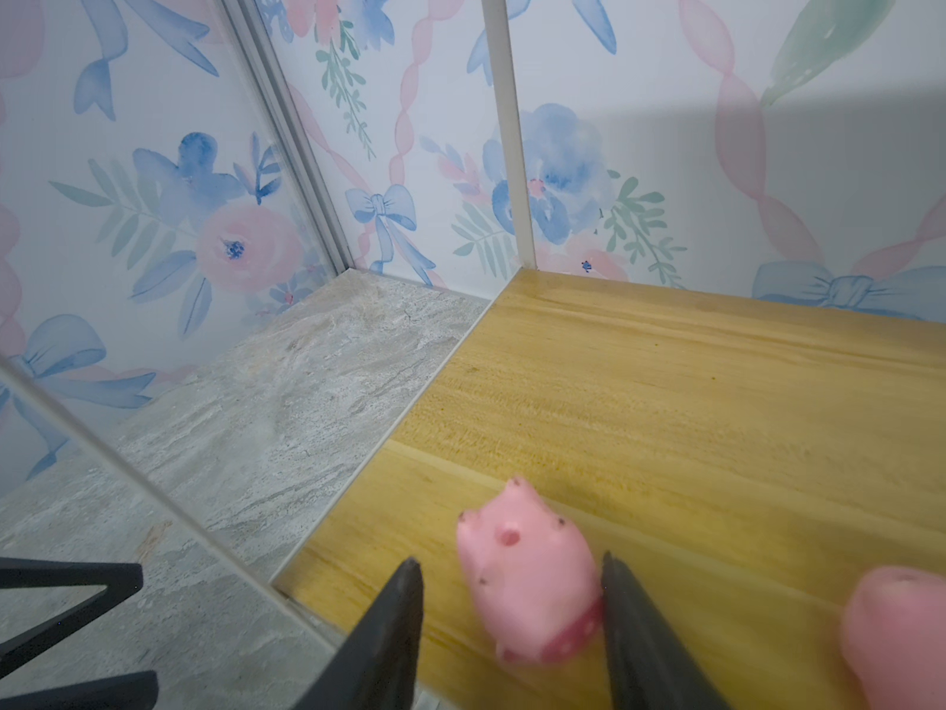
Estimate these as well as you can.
[request] Figure out the distance from the fingertips to the pink pig.
[reply] Roughly 1.6 centimetres.
